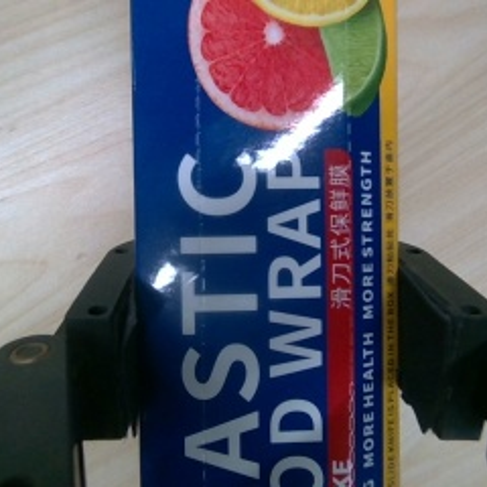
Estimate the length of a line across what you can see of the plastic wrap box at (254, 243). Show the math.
Actual size: about 4.9 cm
Edges: (136, 244), (396, 242)
Apparent size = sqrt((396 - 136)^2 + (244 - 242)^2) = 260 px
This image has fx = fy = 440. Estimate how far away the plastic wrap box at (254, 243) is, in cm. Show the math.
Distance from the camera = focal length * actual size / apparent size = 440 * 4.9 / 260 = 8.3 cm
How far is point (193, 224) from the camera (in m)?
0.082
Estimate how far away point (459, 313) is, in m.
0.069
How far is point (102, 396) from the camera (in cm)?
7.3
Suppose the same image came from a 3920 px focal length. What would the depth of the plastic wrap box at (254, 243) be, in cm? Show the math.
Distance from the camera = focal length * actual size / apparent size = 3920 * 4.9 / 260 = 73.9 cm
